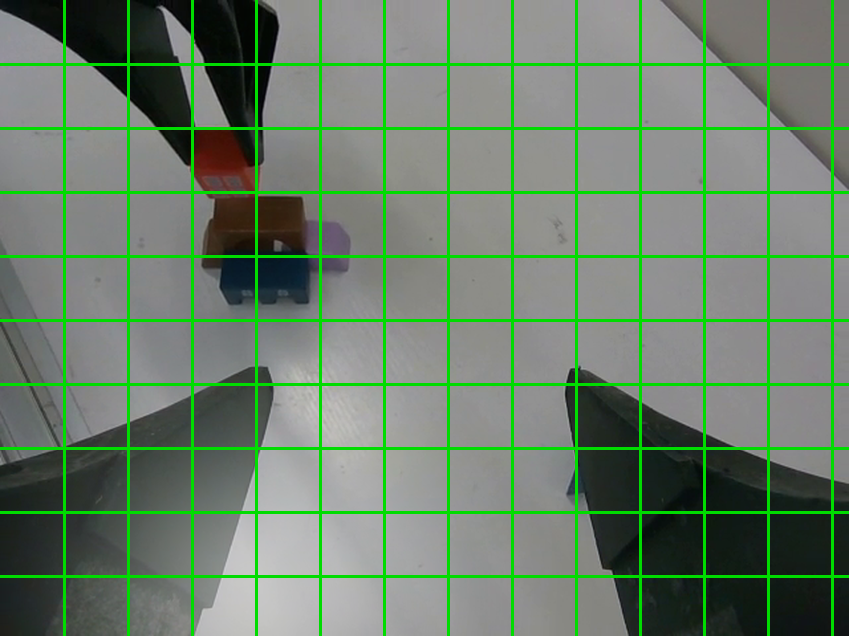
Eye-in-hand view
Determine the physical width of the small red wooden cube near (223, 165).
Looks like 29 mm.

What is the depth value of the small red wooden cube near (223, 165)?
286 mm.

